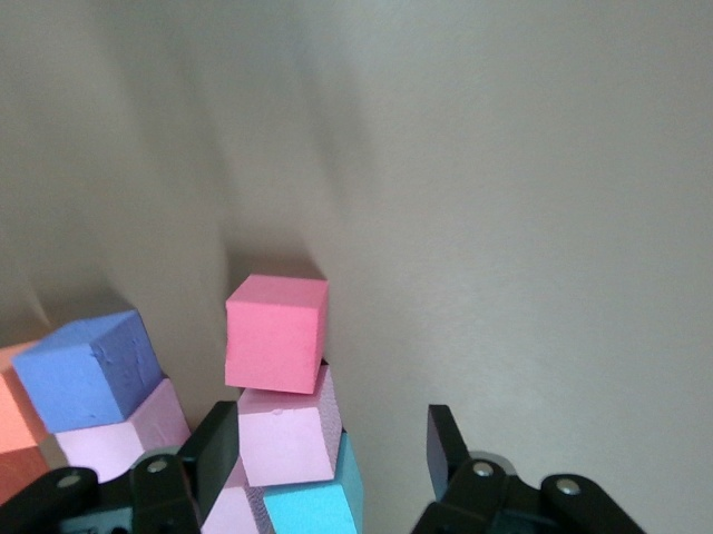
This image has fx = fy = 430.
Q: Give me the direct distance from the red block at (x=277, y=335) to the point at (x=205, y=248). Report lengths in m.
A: 0.099 metres
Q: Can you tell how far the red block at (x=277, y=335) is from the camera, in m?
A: 0.271 metres
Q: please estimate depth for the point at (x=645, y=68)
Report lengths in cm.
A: 27.7 centimetres
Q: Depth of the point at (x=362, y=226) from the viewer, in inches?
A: 12.3 inches
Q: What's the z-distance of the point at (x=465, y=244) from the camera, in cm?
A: 31.2 centimetres
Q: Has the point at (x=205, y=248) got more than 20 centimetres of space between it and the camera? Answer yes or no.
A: yes
